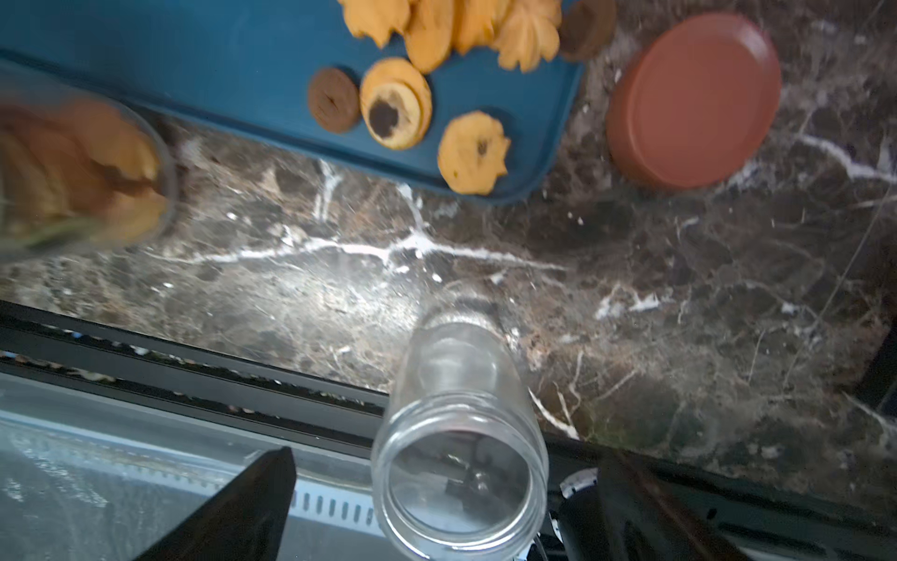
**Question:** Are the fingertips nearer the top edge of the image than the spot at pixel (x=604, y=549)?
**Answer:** Yes.

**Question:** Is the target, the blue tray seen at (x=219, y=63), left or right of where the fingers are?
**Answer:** The side of the gripper that the blue tray seen at (x=219, y=63) is on is the left.

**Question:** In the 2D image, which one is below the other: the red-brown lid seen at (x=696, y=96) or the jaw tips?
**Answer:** In the 2D image, the jaw tips are below the red-brown lid seen at (x=696, y=96).

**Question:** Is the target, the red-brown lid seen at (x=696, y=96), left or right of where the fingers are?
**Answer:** The side of the gripper that the red-brown lid seen at (x=696, y=96) is on is the right.

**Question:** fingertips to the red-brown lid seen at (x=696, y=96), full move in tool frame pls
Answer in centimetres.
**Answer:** Using the gripper's own axes, the move from the fingertips to the red-brown lid seen at (x=696, y=96) is 13.5cm right, 9.9cm up and 13.3cm forward.

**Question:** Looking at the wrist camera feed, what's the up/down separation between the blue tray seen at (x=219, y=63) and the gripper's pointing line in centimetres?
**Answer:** Seen from the wrist camera, the blue tray seen at (x=219, y=63) sits off the gripper axis vertically, at 11.6cm up.

